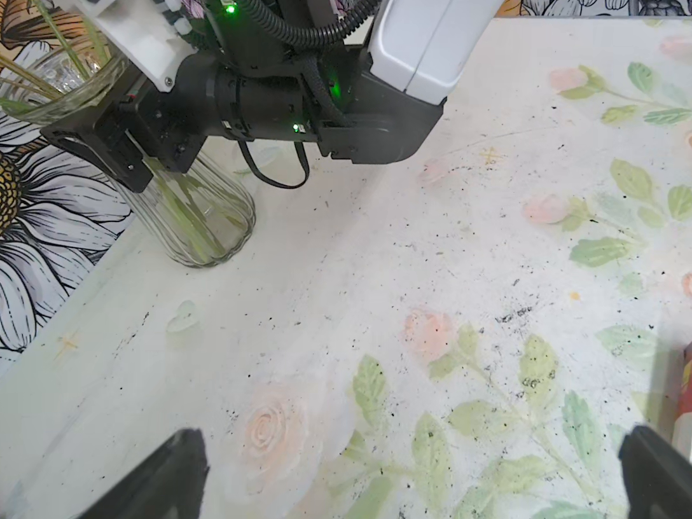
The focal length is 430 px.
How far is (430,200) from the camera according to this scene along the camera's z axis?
0.445 m

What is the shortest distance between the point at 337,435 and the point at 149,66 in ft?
0.945

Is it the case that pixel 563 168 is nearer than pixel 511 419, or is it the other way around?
pixel 511 419

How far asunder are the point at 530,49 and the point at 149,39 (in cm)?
44.0

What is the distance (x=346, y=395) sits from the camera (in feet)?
1.230

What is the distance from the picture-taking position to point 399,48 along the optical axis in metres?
0.238

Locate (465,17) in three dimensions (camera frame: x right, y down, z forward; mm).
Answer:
(66, -125, 217)

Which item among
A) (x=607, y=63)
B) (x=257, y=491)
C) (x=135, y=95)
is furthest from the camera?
(x=607, y=63)

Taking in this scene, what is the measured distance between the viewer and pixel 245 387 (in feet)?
1.363

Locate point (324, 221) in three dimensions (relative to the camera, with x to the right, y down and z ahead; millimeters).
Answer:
(-21, -41, 484)

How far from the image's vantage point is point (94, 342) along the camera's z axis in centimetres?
51.2

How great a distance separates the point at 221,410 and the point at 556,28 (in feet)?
1.878

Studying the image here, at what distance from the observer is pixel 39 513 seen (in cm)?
43.0

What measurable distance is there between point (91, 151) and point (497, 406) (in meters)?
0.351

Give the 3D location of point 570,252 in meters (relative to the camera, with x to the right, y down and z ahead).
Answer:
(0.201, -0.006, 0.358)

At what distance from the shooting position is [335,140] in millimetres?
293

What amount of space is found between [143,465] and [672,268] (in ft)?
1.257

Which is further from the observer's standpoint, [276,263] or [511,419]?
[276,263]

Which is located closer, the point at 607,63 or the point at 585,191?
the point at 585,191

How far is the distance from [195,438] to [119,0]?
0.290 metres

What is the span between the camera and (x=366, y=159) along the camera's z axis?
298 millimetres

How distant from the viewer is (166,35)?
31.2 centimetres

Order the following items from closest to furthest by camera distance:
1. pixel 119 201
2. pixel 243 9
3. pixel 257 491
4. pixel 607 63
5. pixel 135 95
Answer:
pixel 243 9, pixel 135 95, pixel 257 491, pixel 607 63, pixel 119 201
